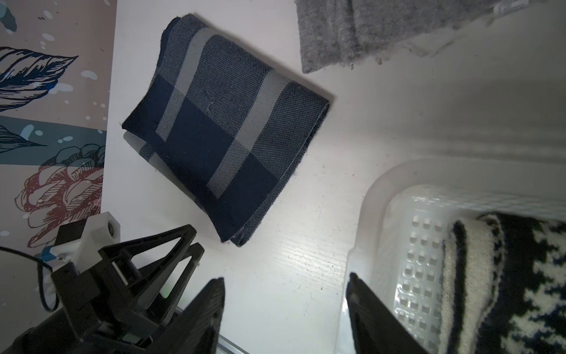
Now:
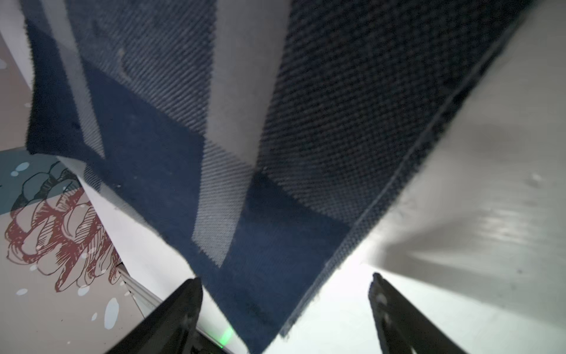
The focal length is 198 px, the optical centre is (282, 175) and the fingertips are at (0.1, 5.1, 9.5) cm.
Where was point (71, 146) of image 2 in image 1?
[144, 131]
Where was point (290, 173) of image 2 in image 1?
[262, 154]
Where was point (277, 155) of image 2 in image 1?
[259, 147]
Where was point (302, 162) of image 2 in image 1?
[267, 150]
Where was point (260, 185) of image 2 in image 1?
[250, 158]
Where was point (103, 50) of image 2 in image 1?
[202, 99]
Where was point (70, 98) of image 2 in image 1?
[163, 109]
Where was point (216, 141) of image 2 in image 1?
[238, 140]
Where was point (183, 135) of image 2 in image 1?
[224, 136]
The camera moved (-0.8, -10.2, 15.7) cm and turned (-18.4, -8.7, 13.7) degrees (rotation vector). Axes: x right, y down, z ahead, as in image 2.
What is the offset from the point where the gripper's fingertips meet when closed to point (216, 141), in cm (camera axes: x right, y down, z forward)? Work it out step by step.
In image 1: (238, 140)
Lens distortion: small, but non-square pixels can throw off triangulation
Depth ≈ 9.6 cm
Right of the camera = (x − centre x) × depth ÷ focal length = (216 − 282) × 9.6 ÷ 198 = -3.2 cm
Down from the camera = (y − centre y) × depth ÷ focal length = (141 − 175) × 9.6 ÷ 198 = -1.6 cm
From the fingertips = (right, down, depth) − fingertips = (-3.2, -1.6, 9.6) − (0.1, 5.1, 9.5) = (-3.3, -6.7, 0.1) cm
Between the fingers? no
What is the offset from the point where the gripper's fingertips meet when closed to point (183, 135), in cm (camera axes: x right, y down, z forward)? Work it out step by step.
In image 1: (224, 136)
Lens distortion: small, but non-square pixels can throw off triangulation
Depth ≈ 10.0 cm
Right of the camera = (x − centre x) × depth ÷ focal length = (183 − 282) × 10.0 ÷ 198 = -5.0 cm
Down from the camera = (y − centre y) × depth ÷ focal length = (135 − 175) × 10.0 ÷ 198 = -2.0 cm
From the fingertips = (right, down, depth) − fingertips = (-5.0, -2.0, 10.0) − (0.1, 5.1, 9.5) = (-5.1, -7.1, 0.5) cm
Between the fingers? no
